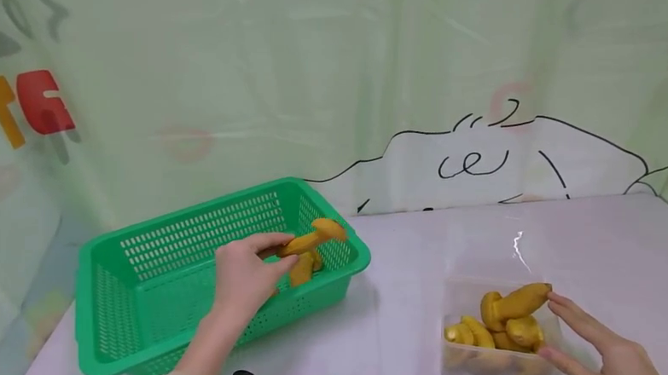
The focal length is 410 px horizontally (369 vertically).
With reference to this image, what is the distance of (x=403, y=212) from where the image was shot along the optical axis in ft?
2.435

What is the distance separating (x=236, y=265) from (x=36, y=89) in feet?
1.420

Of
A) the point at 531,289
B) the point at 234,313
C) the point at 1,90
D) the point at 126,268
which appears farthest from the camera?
the point at 126,268

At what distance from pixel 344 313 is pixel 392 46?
406 mm

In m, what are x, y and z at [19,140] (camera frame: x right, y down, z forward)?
(-0.421, -0.070, 0.554)

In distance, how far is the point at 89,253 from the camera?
0.578 metres

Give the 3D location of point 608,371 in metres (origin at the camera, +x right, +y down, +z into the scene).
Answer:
(0.243, 0.180, 0.355)

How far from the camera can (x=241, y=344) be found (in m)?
0.527

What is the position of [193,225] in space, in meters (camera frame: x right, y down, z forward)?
(-0.231, 0.070, 0.673)

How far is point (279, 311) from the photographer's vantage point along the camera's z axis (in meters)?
0.507

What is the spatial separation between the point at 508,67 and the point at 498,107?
0.219 ft

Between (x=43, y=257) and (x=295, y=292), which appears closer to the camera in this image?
(x=295, y=292)

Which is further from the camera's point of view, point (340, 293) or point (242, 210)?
point (242, 210)

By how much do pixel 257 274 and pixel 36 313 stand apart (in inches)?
14.72

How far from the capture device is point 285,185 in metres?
0.692

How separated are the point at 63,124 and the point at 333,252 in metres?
0.462

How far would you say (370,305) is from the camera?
22.75 inches

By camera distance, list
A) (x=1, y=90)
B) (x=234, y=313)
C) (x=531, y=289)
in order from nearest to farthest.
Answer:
(x=234, y=313)
(x=531, y=289)
(x=1, y=90)

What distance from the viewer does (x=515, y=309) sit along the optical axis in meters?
0.474

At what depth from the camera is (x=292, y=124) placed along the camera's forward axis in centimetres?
61.7

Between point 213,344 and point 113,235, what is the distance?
321 millimetres

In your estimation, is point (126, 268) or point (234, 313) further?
point (126, 268)

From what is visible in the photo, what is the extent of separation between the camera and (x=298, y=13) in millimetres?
502
